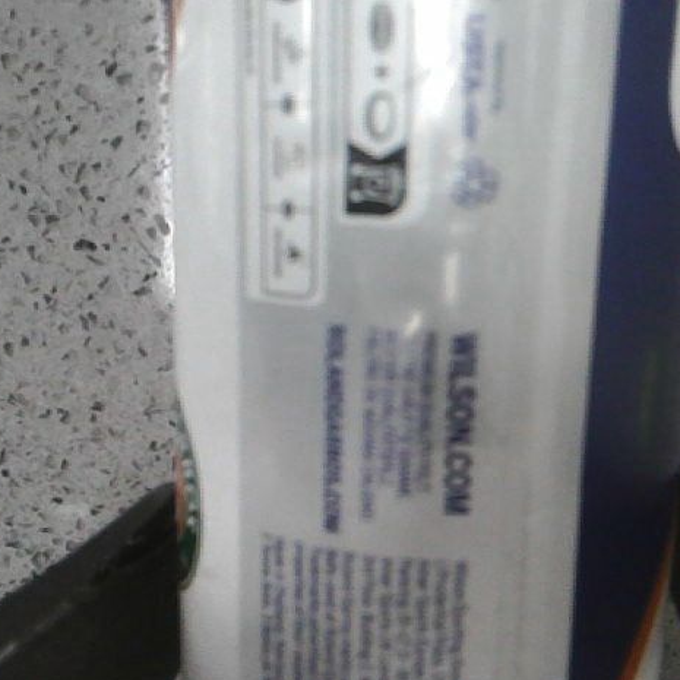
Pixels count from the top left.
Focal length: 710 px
Camera-to-can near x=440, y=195 range?
[a] 0.5 in [b] 1.2 in [c] 5.4 in [d] 2.5 in

d

I'm the arm. In my wrist camera, how far is the can above or below where I'm pointing?
[a] down: 2.4 in [b] up: 2.4 in

b

